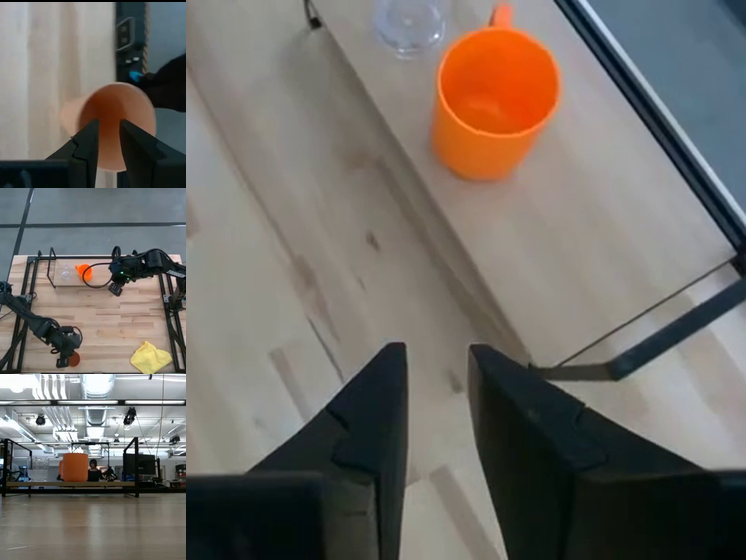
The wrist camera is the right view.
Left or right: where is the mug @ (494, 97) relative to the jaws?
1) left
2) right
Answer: 2
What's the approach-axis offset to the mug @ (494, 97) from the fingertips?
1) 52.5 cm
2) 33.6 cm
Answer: 2
